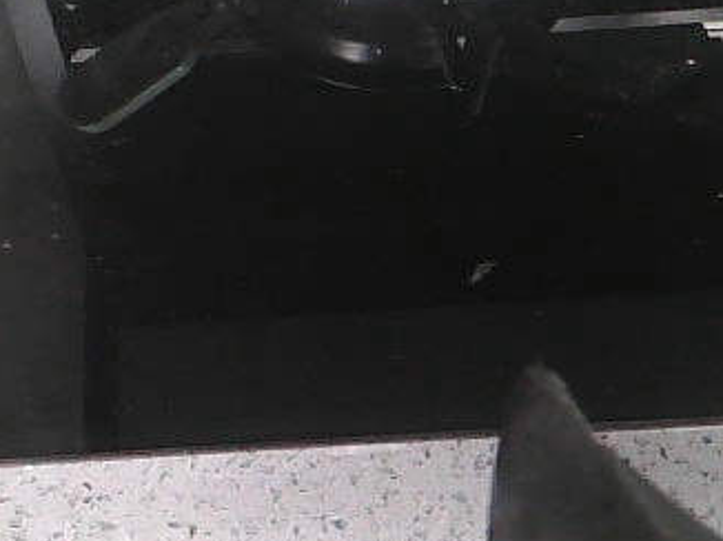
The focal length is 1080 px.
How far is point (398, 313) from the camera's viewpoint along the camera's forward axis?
12.08 inches

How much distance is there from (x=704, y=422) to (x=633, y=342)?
0.027 m

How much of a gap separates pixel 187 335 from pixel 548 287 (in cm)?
10.2

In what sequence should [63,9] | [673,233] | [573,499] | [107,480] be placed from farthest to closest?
[63,9]
[673,233]
[107,480]
[573,499]

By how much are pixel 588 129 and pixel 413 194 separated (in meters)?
0.058

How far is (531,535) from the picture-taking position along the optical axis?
4.52 inches

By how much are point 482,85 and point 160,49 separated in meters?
0.102

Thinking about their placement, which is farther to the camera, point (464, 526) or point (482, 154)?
point (482, 154)

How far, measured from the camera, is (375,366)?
30.0 cm

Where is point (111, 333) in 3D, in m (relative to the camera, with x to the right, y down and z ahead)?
(-0.070, 0.018, 0.300)

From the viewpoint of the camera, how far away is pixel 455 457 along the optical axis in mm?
292

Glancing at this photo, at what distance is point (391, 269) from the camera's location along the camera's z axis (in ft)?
1.024

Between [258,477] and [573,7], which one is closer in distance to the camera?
[258,477]

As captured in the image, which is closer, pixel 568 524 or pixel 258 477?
pixel 568 524

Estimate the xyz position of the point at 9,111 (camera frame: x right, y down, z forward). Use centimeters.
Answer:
(-10.9, -4.9, 32.9)

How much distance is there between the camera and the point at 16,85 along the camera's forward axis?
333 millimetres

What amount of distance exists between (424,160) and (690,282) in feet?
0.270

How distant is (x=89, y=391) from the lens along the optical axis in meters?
0.292

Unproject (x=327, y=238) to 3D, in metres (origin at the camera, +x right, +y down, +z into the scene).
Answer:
(-0.010, -0.009, 0.316)

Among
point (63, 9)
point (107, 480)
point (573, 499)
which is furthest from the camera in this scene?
point (63, 9)

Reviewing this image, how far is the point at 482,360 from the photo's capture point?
11.89 inches

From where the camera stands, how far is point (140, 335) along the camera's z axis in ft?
0.984

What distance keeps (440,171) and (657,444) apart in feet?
0.318
